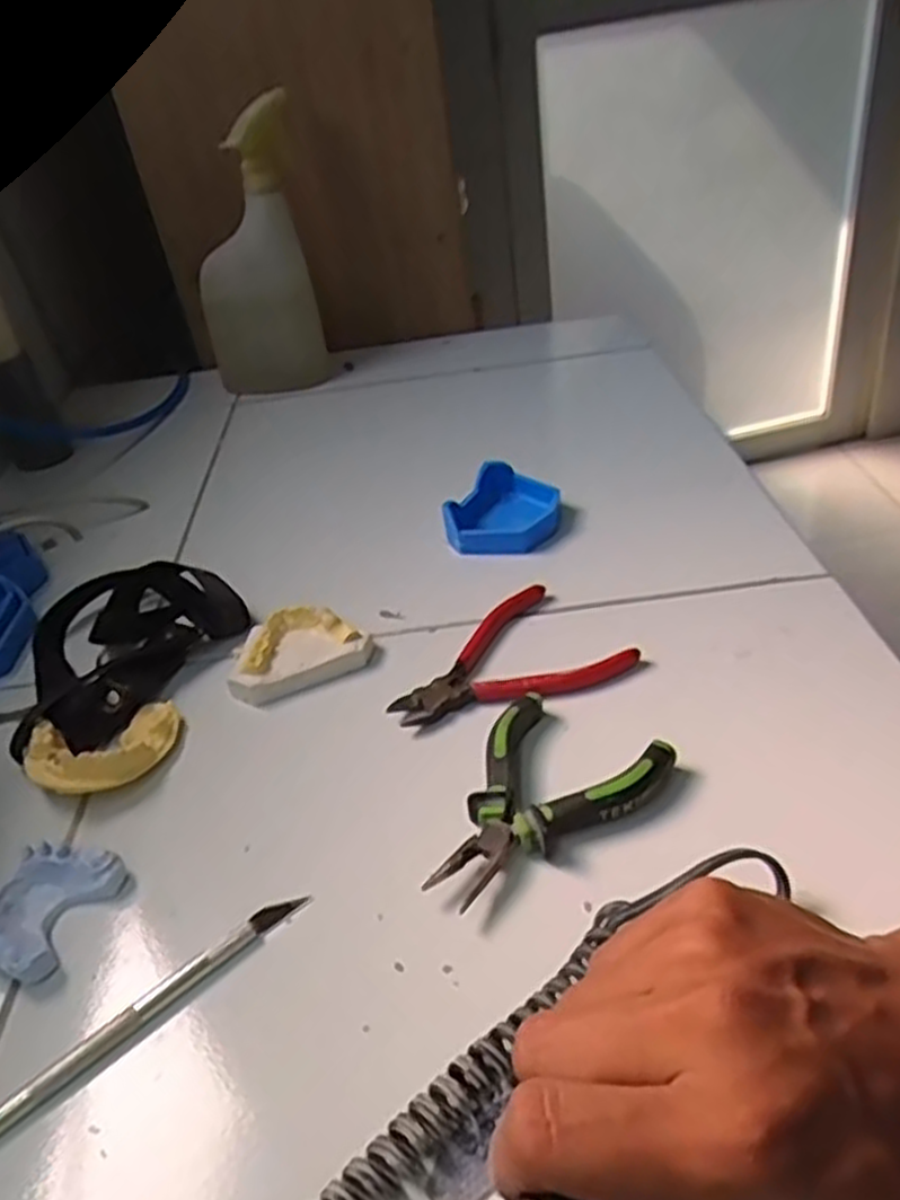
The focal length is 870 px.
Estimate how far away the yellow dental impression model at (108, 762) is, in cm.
42.8
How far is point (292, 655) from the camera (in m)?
0.46
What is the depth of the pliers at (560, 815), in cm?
36.6
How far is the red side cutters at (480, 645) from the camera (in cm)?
45.9
